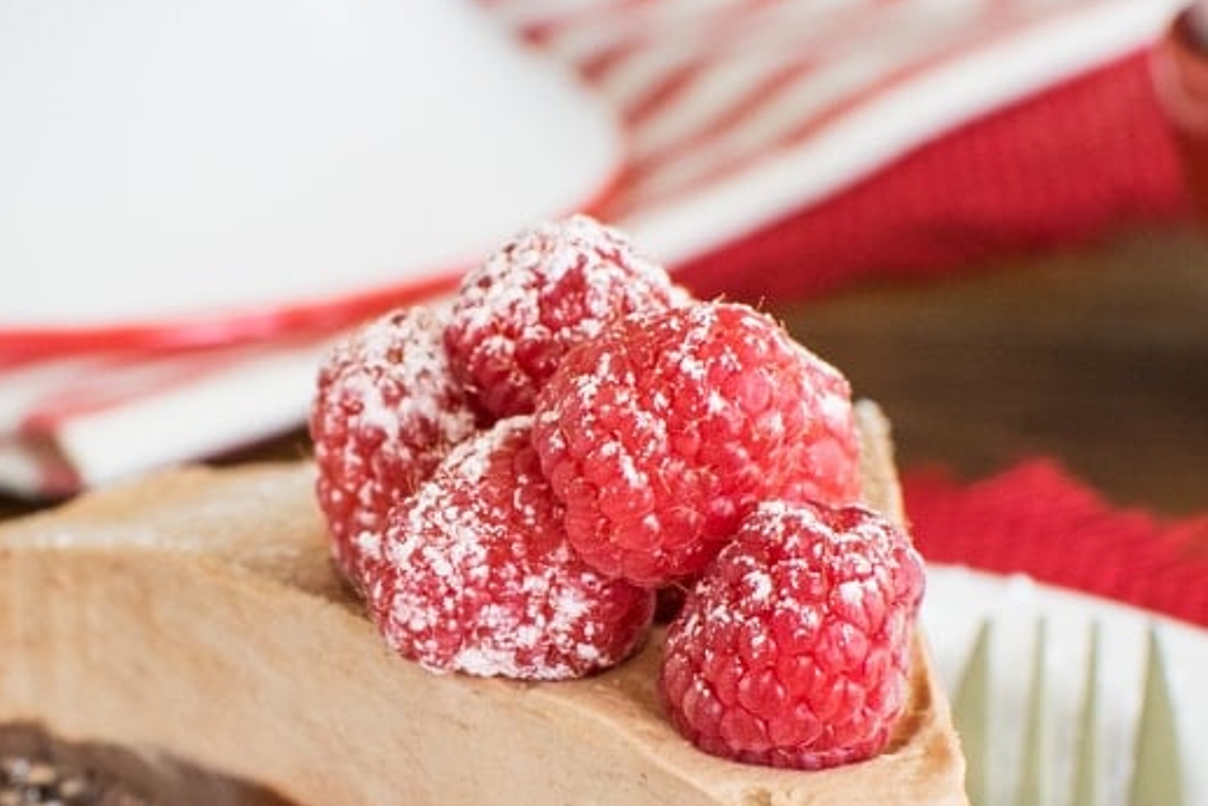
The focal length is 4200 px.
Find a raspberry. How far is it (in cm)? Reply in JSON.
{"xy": [382, 426], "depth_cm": 33.8}
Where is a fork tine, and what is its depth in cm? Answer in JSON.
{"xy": [1155, 783], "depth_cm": 36.2}
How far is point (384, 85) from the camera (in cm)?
48.0
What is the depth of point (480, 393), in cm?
34.1
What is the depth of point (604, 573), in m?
0.323
